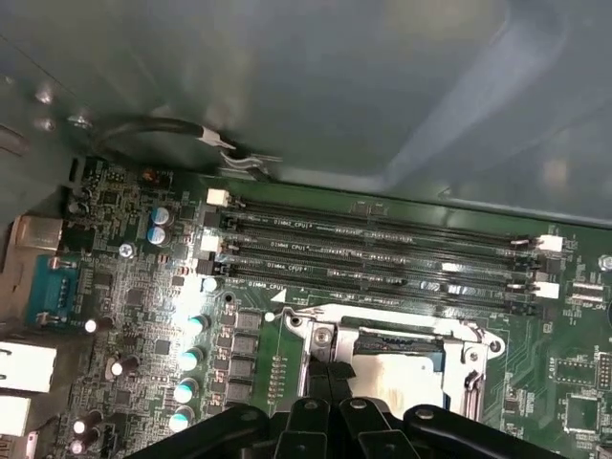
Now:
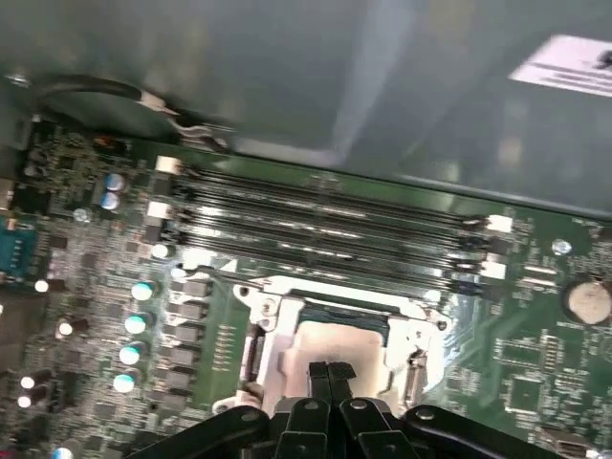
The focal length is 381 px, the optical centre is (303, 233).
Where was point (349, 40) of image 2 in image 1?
[452, 82]
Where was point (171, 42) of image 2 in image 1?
[256, 84]
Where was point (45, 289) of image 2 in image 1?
[94, 328]
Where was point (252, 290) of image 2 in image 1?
[304, 319]
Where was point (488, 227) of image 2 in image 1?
[539, 246]
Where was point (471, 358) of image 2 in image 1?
[527, 378]
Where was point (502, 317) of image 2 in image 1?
[554, 336]
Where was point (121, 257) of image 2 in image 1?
[168, 292]
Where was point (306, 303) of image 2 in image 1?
[359, 331]
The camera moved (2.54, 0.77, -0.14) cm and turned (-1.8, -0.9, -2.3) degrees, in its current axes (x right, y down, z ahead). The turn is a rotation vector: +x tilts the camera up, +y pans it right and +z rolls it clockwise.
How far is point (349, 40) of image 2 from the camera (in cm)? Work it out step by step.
Same point in image 1: (452, 82)
Lens distortion: small
Without the rotation = (452, 82) rotated by (1.8, 0.9, 2.3) degrees = (467, 73)
Disparity in x = 467 - 349 = 118 px
Pixels from centre = 467 - 303 = 164 px
Depth = (focal length × move right - pixels from centre × move ahead) / disparity = (381 × 2.54 - 164 × (-0.14)) / 118 = (967.74 - (-22.96)) / 118 = 990.7 / 118 = 8.4 cm
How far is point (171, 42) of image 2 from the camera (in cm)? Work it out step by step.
Same point in image 1: (256, 84)
Lens distortion: small
Without the rotation = (256, 84) rotated by (1.8, 0.9, 2.3) degrees = (268, 69)
Disparity in x = 268 - 171 = 97 px
Pixels from centre = 268 - 303 = -35 px
Depth = (focal length × move right - pixels from centre × move ahead) / disparity = (381 × 2.54 - (-35) × (-0.14)) / 97 = (967.74 - 4.9) / 97 = 962.84 / 97 = 9.9 cm
